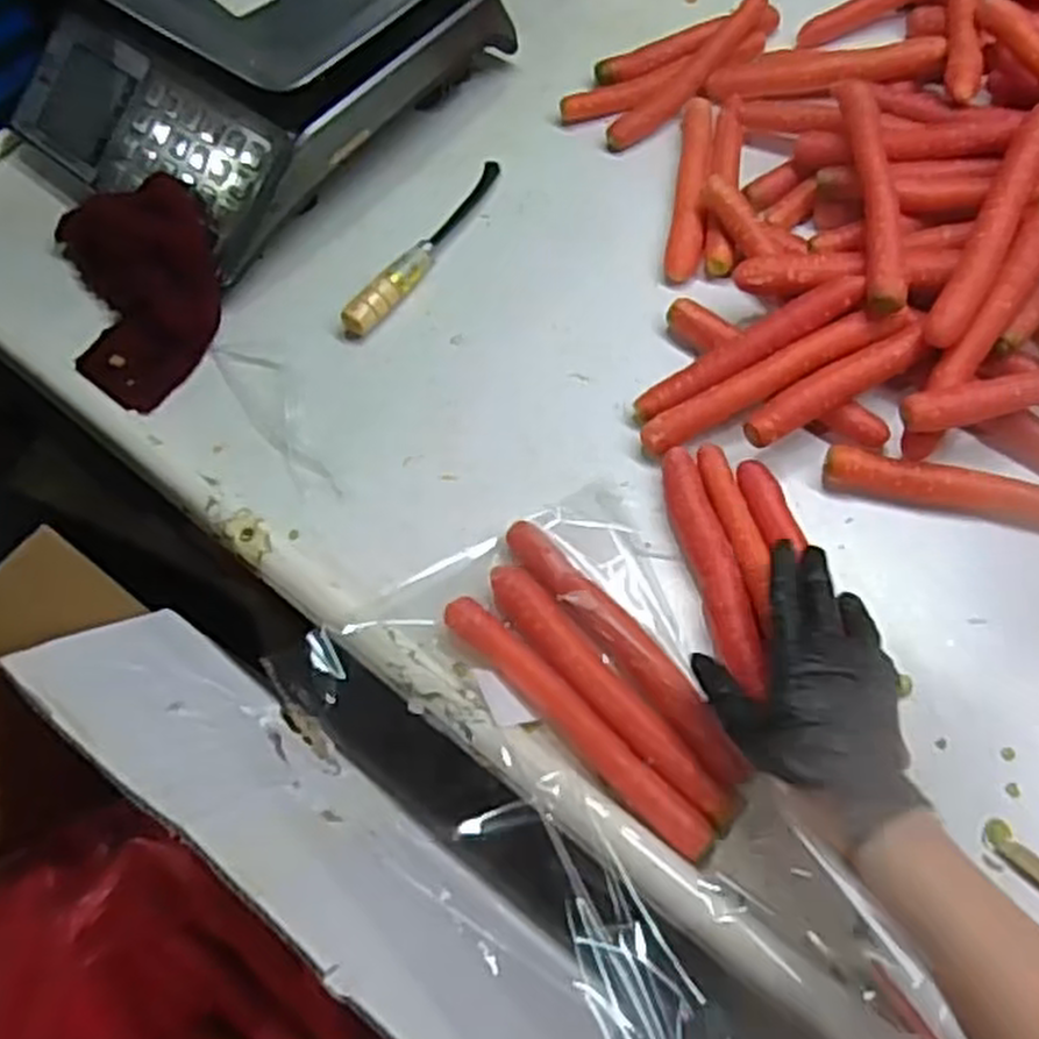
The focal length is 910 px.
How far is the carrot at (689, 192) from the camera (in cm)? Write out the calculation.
Edges: (702, 97), (679, 286)
Real size across the view ≈ 15.1 cm
Size in the image = √((702 − 679)² + (286 − 97)²) = 190 px
Depth = focal length × real size / size in the image = 910 × 15.1 / 190 = 72.3 cm
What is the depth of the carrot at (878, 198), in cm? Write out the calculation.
Edges: (859, 81), (891, 313)
Real size across the view ≈ 16.3 cm
Size in the image = √((891 − 859)² + (313 − 81)²) = 234 px
Depth = focal length × real size / size in the image = 910 × 16.3 / 234 = 63.4 cm
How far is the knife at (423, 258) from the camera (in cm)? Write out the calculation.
Edges: (501, 171), (341, 335)
Real size across the view ≈ 18.2 cm
Size in the image = √((501 − 341)² + (335 − 171)²) = 229 px
Depth = focal length × real size / size in the image = 910 × 18.2 / 229 = 72.3 cm
